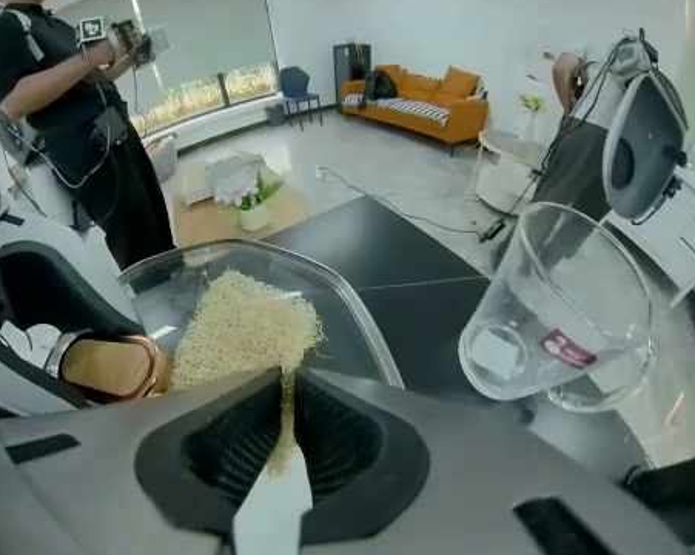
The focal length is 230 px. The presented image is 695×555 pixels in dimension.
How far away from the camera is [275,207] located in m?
0.765

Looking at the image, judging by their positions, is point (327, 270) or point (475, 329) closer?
point (475, 329)

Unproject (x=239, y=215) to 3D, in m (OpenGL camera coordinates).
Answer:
(-0.329, 0.194, -0.648)

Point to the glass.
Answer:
(355,307)

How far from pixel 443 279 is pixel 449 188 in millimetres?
1807

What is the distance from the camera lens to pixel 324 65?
272.8cm

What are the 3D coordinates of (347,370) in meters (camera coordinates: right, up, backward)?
(0.002, -0.065, -0.160)

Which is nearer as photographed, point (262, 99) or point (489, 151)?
point (489, 151)

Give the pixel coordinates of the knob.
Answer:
[111,366]

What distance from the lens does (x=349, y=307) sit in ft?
0.592

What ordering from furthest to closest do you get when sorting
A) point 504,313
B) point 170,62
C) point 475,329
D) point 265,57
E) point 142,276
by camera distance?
point 265,57 > point 170,62 > point 142,276 > point 475,329 > point 504,313

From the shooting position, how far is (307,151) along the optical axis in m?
2.157

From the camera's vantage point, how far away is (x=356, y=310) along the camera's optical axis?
0.175m

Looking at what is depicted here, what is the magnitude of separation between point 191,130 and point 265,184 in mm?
2939

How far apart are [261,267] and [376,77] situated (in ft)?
9.905

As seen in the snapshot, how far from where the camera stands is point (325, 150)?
2177mm

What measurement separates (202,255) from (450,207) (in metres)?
1.691

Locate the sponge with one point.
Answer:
(238,324)

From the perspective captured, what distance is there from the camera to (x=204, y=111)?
2.395m

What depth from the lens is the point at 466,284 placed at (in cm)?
20.4
